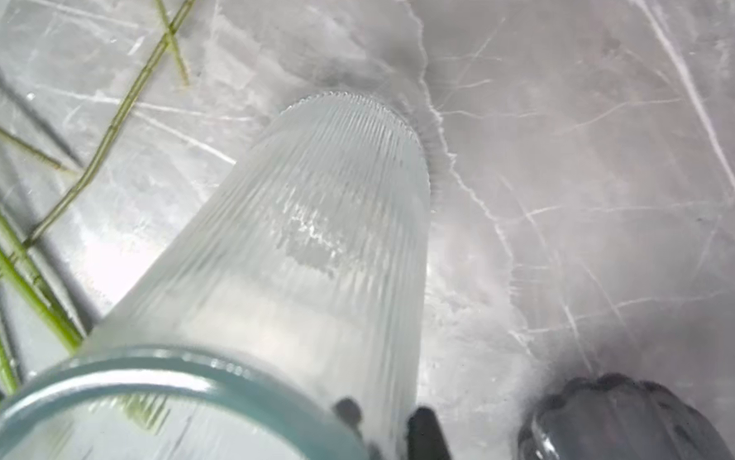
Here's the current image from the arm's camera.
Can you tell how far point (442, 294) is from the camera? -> 28.6 cm
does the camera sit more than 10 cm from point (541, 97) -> Yes
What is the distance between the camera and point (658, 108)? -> 25.8 cm
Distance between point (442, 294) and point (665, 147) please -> 12.4 cm
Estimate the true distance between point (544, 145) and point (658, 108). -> 5.5 cm
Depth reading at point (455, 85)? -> 26.0 cm
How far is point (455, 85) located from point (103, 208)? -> 18.6 cm
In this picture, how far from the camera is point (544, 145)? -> 26.5 cm
